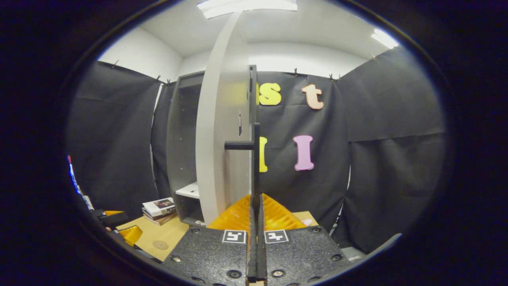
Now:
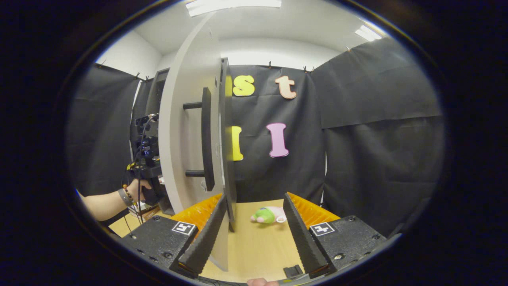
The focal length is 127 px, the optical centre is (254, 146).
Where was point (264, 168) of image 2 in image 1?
[288, 181]
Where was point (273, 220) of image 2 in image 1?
hidden
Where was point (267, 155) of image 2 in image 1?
[292, 168]
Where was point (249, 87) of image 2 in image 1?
[275, 96]
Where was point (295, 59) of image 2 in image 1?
[322, 66]
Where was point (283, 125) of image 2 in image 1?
[310, 138]
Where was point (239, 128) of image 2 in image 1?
[264, 139]
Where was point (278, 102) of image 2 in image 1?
[305, 112]
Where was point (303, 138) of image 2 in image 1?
[329, 151]
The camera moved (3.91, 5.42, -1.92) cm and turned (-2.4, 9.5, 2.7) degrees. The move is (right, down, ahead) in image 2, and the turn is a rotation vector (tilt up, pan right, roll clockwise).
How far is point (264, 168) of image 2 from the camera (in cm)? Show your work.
Match in image 1: (288, 181)
Lens distortion: too large to triangulate
Depth by eye: about 95.1 cm
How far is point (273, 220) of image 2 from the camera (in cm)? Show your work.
Match in image 1: hidden, so can't triangulate
Depth by eye: about 51.6 cm
